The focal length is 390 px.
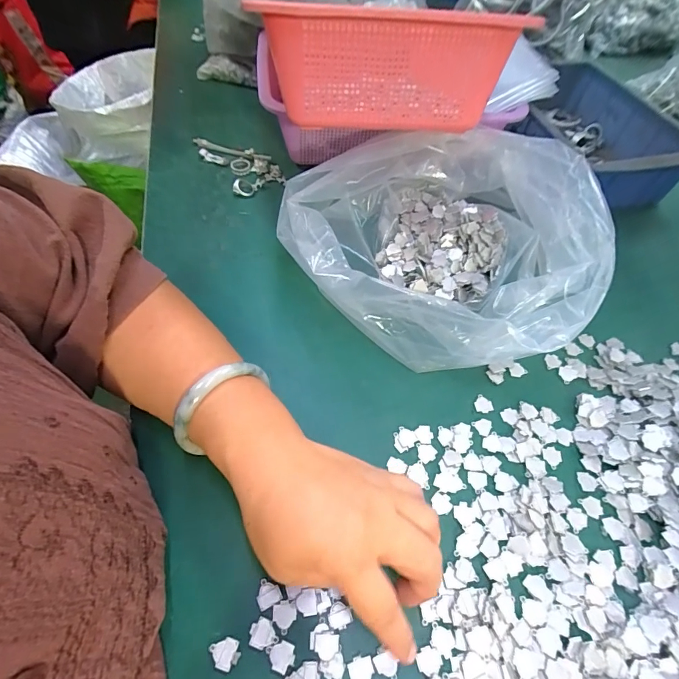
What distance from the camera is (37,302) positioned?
223 mm

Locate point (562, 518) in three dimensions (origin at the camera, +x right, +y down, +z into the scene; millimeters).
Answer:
(156, 125, 266)

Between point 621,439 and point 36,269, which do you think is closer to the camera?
point 36,269

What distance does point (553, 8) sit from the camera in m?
0.569

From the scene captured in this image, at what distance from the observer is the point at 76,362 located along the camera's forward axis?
9.57 inches

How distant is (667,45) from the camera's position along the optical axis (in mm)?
756

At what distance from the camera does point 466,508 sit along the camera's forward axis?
267 millimetres

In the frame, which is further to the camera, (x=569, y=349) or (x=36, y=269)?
(x=569, y=349)

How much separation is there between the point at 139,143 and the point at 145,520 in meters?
0.708

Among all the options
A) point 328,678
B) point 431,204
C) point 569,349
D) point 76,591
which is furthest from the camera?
point 431,204

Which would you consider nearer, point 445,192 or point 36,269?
point 36,269

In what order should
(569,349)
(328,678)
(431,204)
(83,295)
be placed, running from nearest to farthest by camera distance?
(328,678)
(83,295)
(569,349)
(431,204)

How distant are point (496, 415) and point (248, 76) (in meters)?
0.575

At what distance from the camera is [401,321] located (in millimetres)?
309

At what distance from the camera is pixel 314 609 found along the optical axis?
0.229 m

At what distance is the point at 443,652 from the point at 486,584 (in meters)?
0.046

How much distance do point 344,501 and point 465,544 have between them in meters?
0.109

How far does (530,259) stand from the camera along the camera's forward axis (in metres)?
0.362

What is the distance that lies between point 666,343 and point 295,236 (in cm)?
36.3

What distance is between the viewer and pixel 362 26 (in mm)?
279

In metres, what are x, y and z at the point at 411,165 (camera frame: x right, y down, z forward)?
(0.074, -0.176, 0.395)

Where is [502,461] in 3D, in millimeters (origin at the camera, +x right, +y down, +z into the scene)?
(123, 92, 288)

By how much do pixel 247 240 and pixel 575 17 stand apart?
23.46 inches
